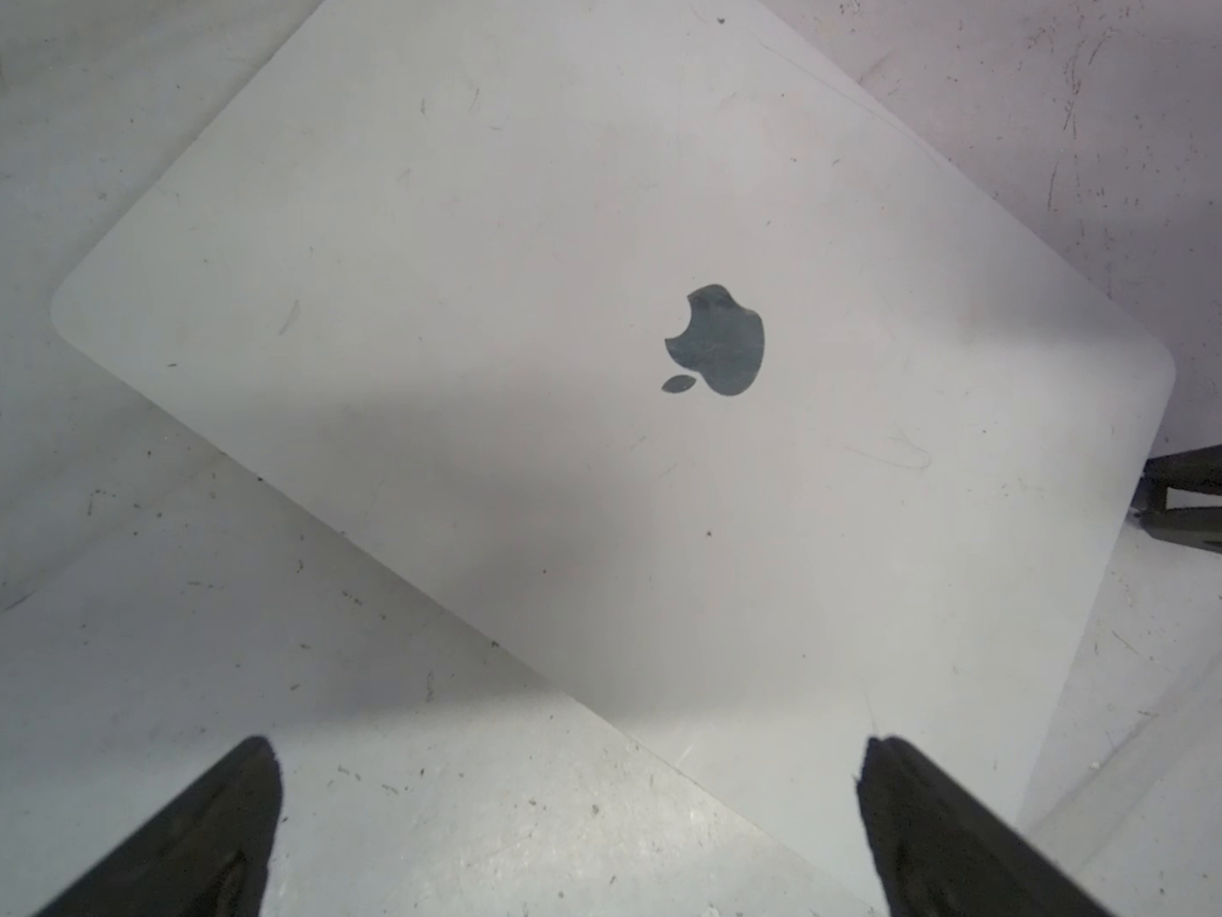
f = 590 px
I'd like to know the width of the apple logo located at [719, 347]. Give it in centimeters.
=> 2.6
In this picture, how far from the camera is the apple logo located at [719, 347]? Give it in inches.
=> 7.1
